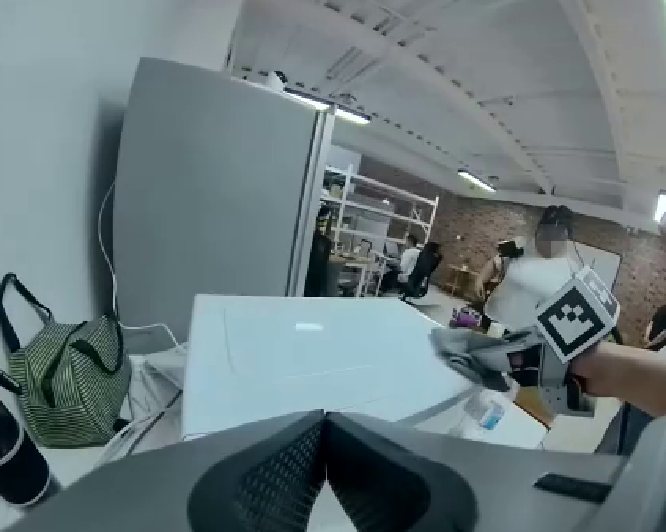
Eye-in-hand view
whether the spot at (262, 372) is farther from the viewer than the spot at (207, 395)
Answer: yes
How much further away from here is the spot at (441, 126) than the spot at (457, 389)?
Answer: 2.53m
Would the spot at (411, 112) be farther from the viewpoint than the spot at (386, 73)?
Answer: yes
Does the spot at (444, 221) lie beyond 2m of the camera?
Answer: yes
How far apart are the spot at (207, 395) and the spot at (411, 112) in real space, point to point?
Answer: 3.36m
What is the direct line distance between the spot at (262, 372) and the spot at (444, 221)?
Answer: 5.05m
